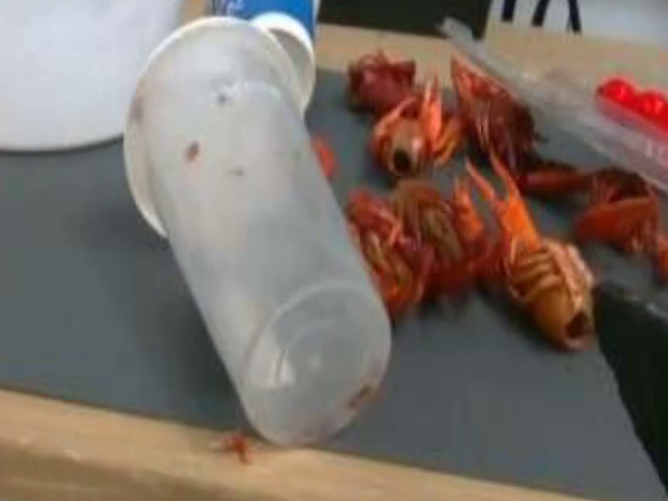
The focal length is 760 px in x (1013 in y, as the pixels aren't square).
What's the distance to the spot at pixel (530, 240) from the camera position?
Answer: About 37.5cm
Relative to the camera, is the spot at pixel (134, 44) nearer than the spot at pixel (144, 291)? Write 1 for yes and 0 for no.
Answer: 0
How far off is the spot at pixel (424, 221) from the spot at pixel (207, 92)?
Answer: About 12.5cm
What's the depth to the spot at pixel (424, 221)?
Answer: About 38.4cm
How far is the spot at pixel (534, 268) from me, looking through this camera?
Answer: About 36.5cm
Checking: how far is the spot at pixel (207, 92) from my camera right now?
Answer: About 31.5cm
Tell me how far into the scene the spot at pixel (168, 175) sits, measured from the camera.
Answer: About 30.8cm
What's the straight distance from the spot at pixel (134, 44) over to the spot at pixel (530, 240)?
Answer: About 23.7cm
